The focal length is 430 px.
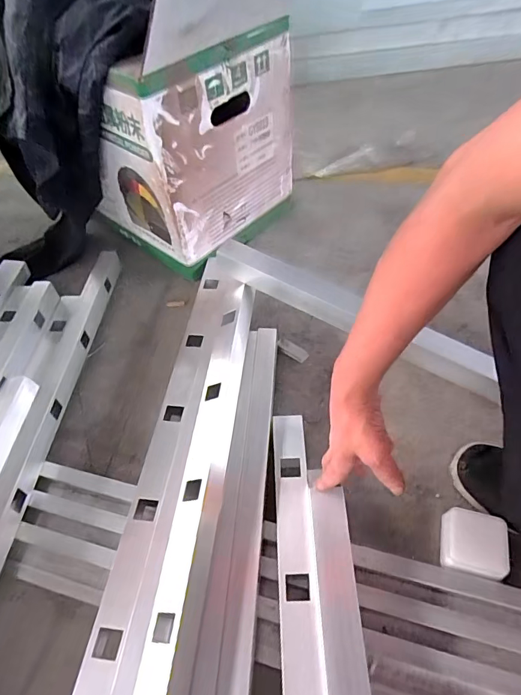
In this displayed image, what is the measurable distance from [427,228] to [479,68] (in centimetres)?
149.3

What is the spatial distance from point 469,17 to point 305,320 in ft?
4.261

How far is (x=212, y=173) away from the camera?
71.6 centimetres

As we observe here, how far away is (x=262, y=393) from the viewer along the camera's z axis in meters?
0.627

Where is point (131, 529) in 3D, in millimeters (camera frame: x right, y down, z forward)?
(-155, 217, 511)

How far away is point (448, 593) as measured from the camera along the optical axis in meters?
0.481

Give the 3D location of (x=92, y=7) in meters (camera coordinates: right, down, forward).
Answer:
(-0.223, -0.451, 0.567)

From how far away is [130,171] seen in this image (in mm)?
712

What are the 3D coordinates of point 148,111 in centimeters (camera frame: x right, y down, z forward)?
(-15.1, -31.8, 57.6)

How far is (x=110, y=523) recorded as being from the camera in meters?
0.548

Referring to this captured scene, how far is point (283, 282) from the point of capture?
65.6 centimetres

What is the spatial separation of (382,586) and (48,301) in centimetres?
66.5

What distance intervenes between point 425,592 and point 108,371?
21.87 inches

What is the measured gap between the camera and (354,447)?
1.390 feet

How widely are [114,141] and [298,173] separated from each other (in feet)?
1.540

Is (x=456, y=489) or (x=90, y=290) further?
(x=90, y=290)

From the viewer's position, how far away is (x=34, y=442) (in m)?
0.597

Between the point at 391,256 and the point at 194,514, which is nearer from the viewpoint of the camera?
the point at 391,256

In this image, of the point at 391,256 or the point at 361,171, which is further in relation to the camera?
the point at 361,171

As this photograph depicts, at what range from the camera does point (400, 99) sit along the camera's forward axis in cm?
115.8

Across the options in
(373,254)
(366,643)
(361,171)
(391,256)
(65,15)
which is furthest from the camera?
(361,171)

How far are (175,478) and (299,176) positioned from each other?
76.0 cm

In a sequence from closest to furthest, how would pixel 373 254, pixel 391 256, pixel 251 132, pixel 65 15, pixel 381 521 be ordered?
pixel 391 256, pixel 381 521, pixel 65 15, pixel 251 132, pixel 373 254
